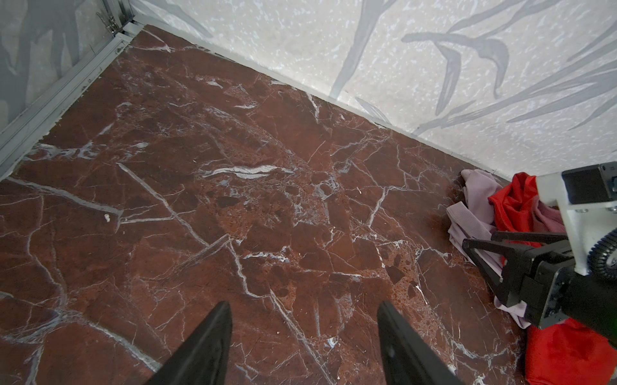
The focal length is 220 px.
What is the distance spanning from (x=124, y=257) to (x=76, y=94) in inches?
8.29

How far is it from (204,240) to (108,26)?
391 millimetres

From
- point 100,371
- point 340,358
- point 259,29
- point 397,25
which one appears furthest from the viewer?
point 259,29

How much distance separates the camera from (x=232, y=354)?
0.22 m

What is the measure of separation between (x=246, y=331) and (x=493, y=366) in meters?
0.35

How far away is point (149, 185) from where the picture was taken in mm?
258

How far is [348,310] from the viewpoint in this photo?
276 millimetres

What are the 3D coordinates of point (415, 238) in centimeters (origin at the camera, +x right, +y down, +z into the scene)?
(17.7, 7.2, 35.4)

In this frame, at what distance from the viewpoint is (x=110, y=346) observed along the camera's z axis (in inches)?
7.69

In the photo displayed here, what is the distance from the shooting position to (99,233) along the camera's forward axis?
0.737 feet

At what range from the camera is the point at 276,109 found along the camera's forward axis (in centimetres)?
36.6

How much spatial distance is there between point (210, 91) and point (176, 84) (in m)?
0.05

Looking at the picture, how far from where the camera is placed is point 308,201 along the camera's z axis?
1.040 feet

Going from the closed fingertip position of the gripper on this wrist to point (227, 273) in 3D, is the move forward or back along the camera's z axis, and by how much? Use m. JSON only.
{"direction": "forward", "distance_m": 0.154}

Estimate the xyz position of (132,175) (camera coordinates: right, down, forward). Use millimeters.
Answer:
(-207, -18, 256)

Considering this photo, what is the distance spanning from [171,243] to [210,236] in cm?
4.1

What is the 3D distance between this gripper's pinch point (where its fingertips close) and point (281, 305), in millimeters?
178

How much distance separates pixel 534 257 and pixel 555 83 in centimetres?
33.4

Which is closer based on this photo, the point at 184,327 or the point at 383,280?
the point at 184,327

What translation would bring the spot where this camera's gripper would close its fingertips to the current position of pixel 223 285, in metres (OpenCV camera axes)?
(-0.093, 0.048, 0.148)

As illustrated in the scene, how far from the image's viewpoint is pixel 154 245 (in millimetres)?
236

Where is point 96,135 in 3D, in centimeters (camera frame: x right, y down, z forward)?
(-25.4, -6.3, 26.0)

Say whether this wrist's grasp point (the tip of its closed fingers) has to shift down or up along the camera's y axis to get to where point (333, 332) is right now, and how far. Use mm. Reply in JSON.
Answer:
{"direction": "down", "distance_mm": 107}

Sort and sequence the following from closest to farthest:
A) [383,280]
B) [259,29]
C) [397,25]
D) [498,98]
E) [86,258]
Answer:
[86,258] → [383,280] → [397,25] → [259,29] → [498,98]

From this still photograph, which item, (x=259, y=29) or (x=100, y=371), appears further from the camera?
(x=259, y=29)

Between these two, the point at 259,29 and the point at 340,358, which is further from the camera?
the point at 259,29

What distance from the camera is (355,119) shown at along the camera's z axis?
41.9 cm
